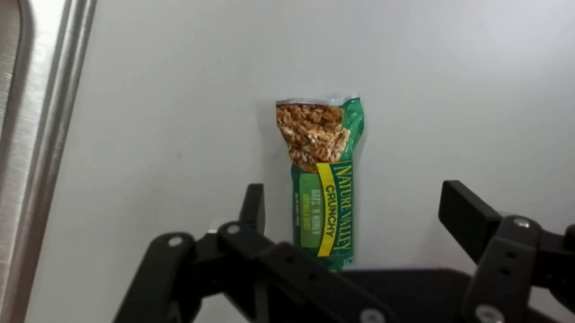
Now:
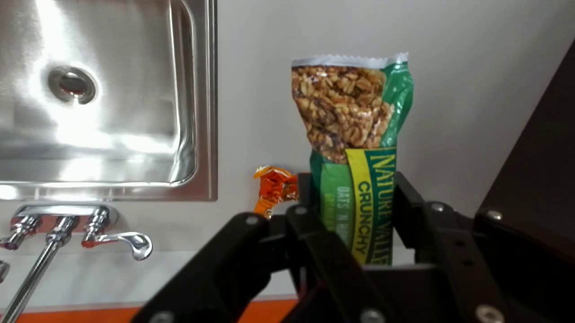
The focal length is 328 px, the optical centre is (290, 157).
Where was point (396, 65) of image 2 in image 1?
moved
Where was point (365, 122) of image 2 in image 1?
moved
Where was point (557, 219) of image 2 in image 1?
out of view
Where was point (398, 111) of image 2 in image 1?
moved
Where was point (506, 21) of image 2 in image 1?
out of view
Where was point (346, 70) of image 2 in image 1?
moved
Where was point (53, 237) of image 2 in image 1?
out of view
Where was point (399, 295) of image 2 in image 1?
on the gripper
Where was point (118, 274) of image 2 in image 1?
out of view
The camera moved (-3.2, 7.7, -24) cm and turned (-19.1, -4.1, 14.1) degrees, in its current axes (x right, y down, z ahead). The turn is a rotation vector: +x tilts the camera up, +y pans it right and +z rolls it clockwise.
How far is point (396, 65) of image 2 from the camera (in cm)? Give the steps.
In image 1: it moved, so can't triangulate
Depth by eye ≈ 13.8 cm
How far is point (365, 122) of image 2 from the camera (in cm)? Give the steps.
In image 1: it moved, so can't triangulate
Depth by eye ≈ 13.8 cm
